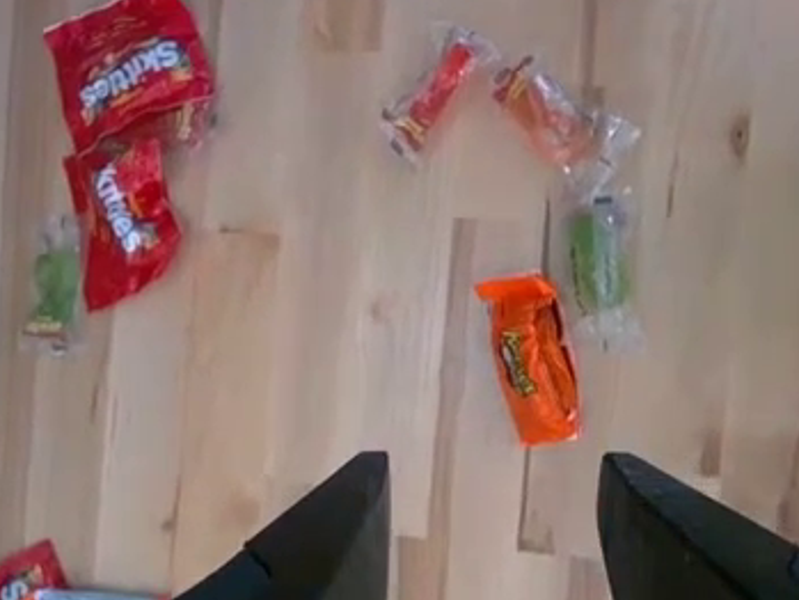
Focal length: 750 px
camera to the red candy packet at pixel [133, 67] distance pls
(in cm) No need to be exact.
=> 38 cm
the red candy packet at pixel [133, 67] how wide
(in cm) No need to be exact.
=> 8 cm
